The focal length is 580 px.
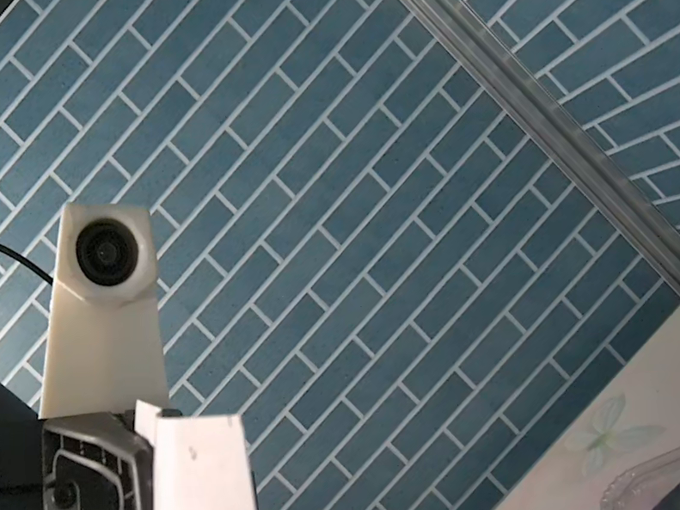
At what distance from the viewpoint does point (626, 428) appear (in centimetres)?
68.3

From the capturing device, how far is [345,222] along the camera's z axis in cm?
76.4

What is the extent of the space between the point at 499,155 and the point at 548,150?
5.7 centimetres

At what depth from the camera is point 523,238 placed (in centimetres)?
81.7

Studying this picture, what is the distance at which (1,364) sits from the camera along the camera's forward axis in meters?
0.641

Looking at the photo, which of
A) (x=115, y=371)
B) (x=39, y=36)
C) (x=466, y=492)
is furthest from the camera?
(x=466, y=492)

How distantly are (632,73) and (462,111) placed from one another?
0.580ft

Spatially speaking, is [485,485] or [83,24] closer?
[83,24]

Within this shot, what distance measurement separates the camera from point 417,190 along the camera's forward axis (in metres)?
0.789

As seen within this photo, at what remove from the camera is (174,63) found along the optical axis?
727 mm

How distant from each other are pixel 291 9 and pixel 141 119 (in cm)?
22.1

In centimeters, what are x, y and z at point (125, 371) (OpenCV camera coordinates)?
(-7.6, 3.9, 19.5)

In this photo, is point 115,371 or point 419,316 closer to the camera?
point 115,371

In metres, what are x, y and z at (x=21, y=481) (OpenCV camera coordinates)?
(-0.103, 0.068, 0.165)

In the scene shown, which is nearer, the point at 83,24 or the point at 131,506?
the point at 131,506

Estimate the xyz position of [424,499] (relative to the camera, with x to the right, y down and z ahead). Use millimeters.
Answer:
(107, 298, 760)

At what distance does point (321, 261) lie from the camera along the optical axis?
2.473ft

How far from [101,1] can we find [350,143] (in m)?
0.344

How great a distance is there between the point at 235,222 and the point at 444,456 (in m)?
0.388

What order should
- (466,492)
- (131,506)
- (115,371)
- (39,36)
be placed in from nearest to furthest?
(131,506), (115,371), (39,36), (466,492)

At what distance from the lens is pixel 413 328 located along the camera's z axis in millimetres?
775

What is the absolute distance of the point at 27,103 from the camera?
26.81 inches

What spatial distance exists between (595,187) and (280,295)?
1.322ft
